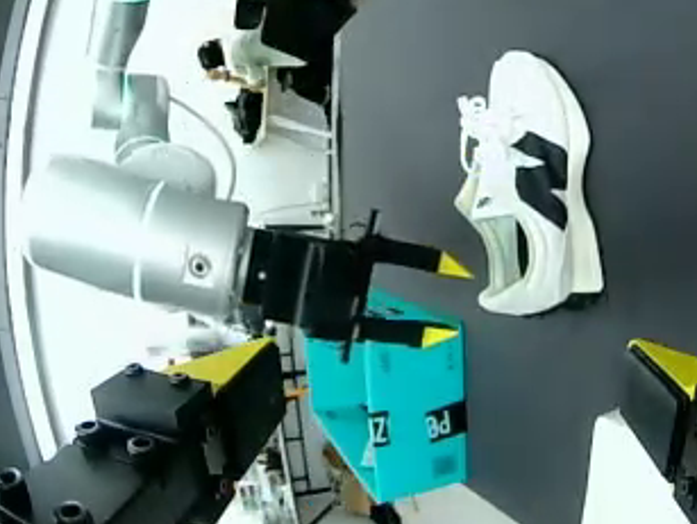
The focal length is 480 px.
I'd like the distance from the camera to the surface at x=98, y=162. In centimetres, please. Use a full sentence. The surface at x=98, y=162 has a depth from the camera of 36 cm.
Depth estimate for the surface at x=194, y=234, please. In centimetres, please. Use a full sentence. The camera is separated from the surface at x=194, y=234 by 34 cm.
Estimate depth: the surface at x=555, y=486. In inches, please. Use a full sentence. In this image, the depth of the surface at x=555, y=486 is roughly 21 in.
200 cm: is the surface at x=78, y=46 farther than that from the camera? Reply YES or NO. YES
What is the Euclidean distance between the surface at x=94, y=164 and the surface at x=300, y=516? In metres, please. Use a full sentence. Between the surface at x=94, y=164 and the surface at x=300, y=516, the distance is 3.88 m.
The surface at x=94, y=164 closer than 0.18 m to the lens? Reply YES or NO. NO
